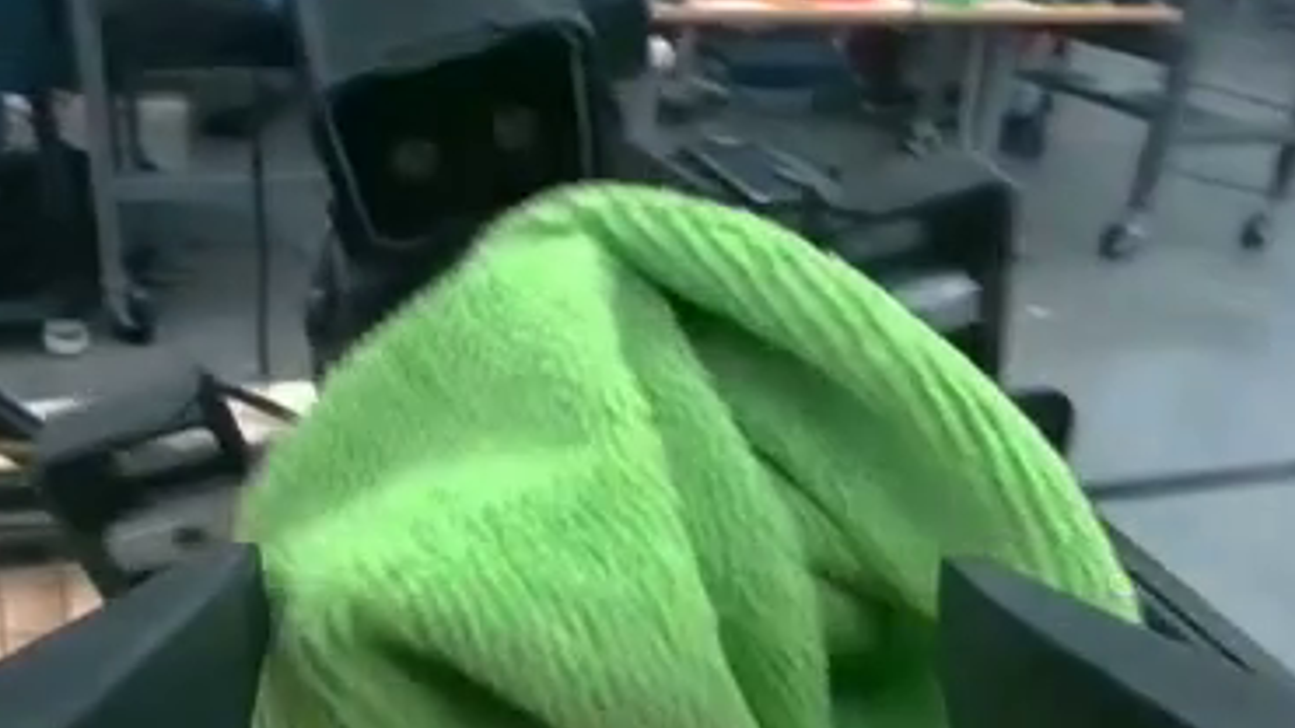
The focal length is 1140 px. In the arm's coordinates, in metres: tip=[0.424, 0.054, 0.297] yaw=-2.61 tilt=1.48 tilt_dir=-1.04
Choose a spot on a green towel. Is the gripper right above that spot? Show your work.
Green towel: pixel (628, 481)
Going straight down, the gripper lands at: (612, 587)
Offset right in the image ≈ 0.002 m
Offset up in the image ≈ -0.001 m
Image right, in the arm's axes = (cos(yaw), sin(yaw)) = (cos(-2.61), sin(-2.61)) = (-0.862, -0.507)
Image up, in the arm's axes = (-sin(yaw), cos(yaw)) = (0.507, -0.862)
Move = offset right * image right + offset up * image up = 0.002 * (-0.862, -0.507) + (-0.001) * (0.507, -0.862) = (-0.002, 0.000) m
Goal = tip + move = (0.424, 0.054) + (-0.002, 0.000) = (0.422, 0.054) m
Length of the move = sqrt((-0.002)^2 + 0.000^2) = 0.002 m
Lined up (within 0.02 m)? 0.002 < 0.02, so yes
